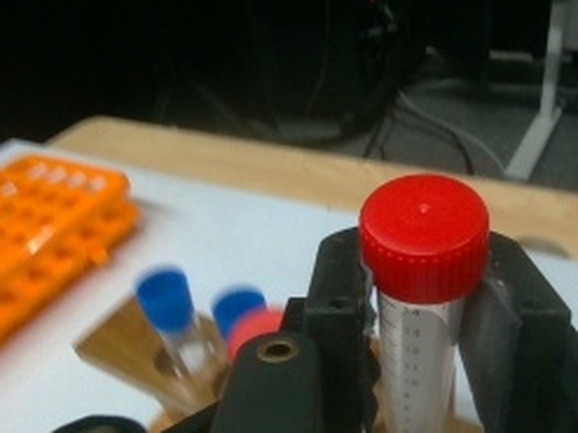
Should the red cap at (424, 216) go left or right if it is to be horizontally centred in this photo? Left.
Can you confirm whether the red cap at (424, 216) is narrower than 0.031 meters? Write 1 for yes and 0 for no. 1
